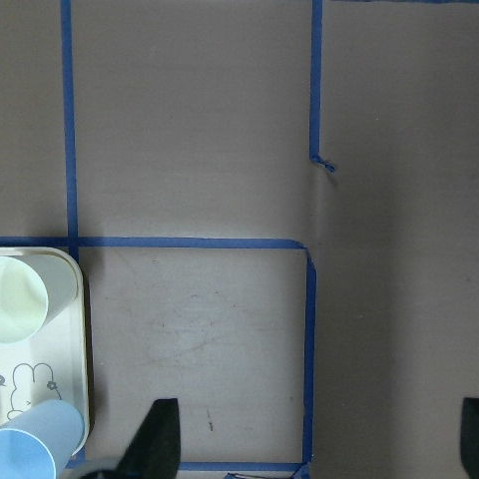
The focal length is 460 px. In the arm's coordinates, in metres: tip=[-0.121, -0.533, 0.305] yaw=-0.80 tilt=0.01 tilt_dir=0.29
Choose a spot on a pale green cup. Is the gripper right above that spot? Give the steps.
Pale green cup: pixel (7, 299)
Spot straight below the gripper: (300, 267)
Offset right in the picture ≈ -0.297 m
Offset up in the picture ≈ -0.030 m
Picture right, in the arm's axes = (cos(yaw), sin(yaw)) = (cos(-0.80), sin(-0.80)) = (0.697, -0.717)
Picture up, in the arm's axes = (-sin(yaw), cos(yaw)) = (0.717, 0.697)
Move = offset right × picture right + offset up × picture up = -0.297 × (0.697, -0.717) + (-0.030) × (0.717, 0.697) = (-0.229, 0.192) m
Target = tip + move = (-0.121, -0.533) + (-0.229, 0.192) = (-0.350, -0.341) m
Distance to move = √((-0.229)² + 0.192²) = 0.299 m
Lined up (within 0.02 m)? 0.299 ≥ 0.02, so no
